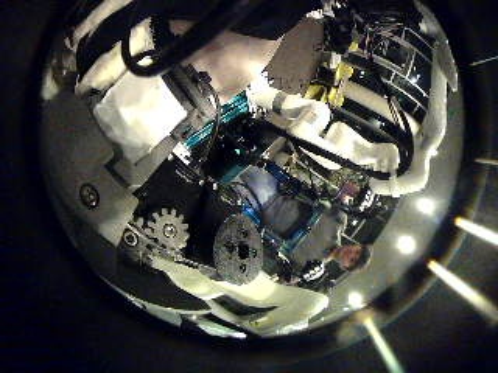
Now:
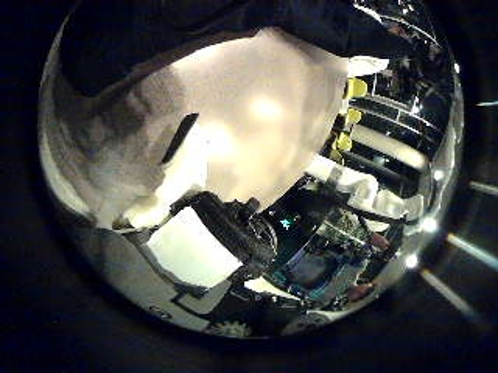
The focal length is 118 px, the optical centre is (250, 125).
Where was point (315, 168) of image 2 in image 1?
[261, 96]
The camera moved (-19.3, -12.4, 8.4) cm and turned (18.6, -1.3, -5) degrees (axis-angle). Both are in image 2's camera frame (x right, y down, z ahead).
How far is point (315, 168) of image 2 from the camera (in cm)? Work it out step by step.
Match in image 1: (261, 96)
Lens distortion: too large to triangulate
Estimated depth ≈ 40.8 cm
